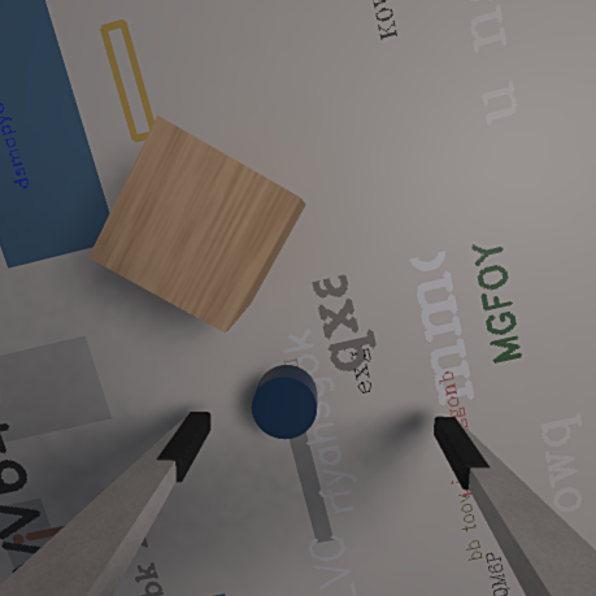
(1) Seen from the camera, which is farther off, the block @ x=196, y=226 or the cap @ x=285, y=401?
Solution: The cap, it's more distant.
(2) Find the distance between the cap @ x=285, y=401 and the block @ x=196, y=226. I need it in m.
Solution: They're about 0.075 m apart.
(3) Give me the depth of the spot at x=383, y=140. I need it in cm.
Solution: That's 15.2 cm.
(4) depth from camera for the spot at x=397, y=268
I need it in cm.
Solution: Estimated at 16.0 cm.
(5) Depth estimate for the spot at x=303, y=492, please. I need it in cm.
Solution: The camera is 17.9 cm from the spot at x=303, y=492.
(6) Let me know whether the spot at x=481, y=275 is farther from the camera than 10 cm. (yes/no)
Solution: Yes
